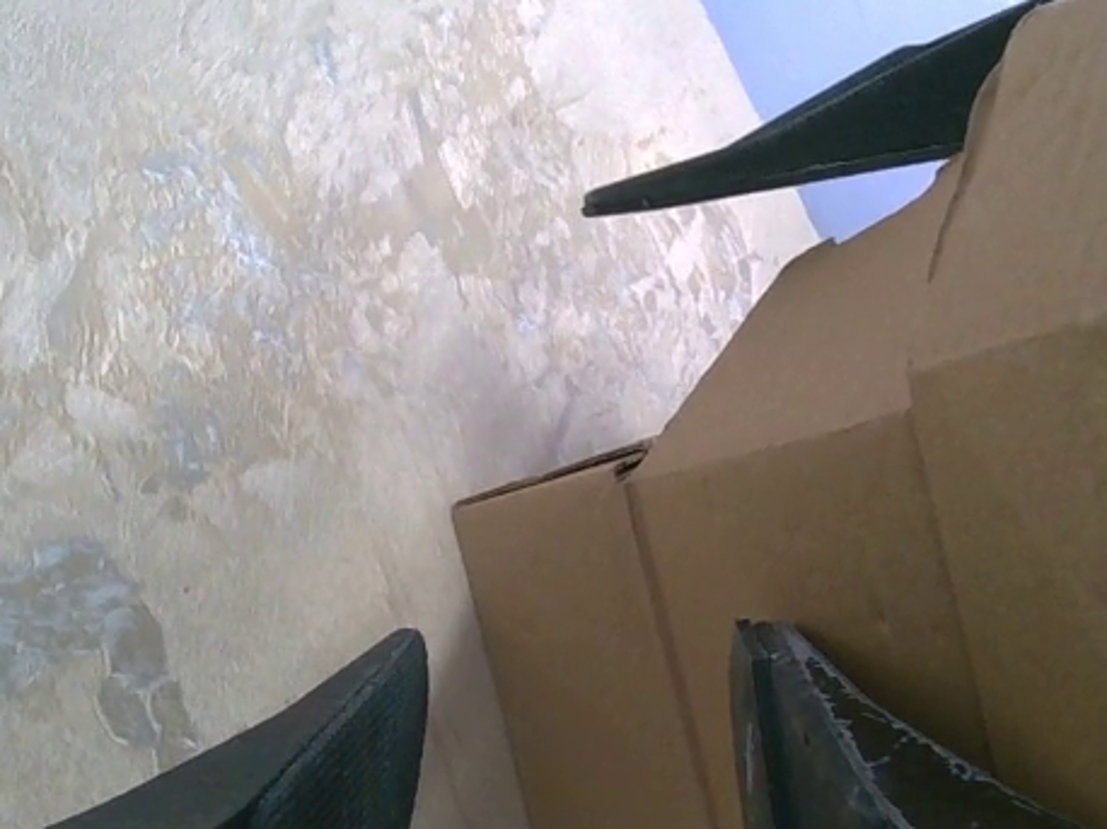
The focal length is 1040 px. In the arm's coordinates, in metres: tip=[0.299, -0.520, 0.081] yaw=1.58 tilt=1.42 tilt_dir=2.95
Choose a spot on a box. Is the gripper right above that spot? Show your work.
Box: pixel (955, 477)
Going straight down, the gripper lands at: (593, 638)
Error right in the image ≈ -0.011 m, after correcting for the viewing angle (in raw pixels, the point is right of the landing spot)
Error up in the image ≈ 0.003 m
Image right, in the arm's axes = (cos(yaw), sin(yaw)) = (cos(1.58), sin(1.58)) = (-0.009, 1.000)
Image up, in the arm's axes = (-sin(yaw), cos(yaw)) = (-1.000, -0.009)
Move = error right * image right + error up * image up = -0.011 * (-0.009, 1.000) + 0.003 * (-1.000, -0.009) = (-0.003, -0.011) m
Target = tip + move = (0.299, -0.520) + (-0.003, -0.011) = (0.296, -0.531) m
Length of the move = sqrt((-0.003)^2 + (-0.011)^2) = 0.011 m
Lined up (within 0.02 m)? 0.011 < 0.02, so yes
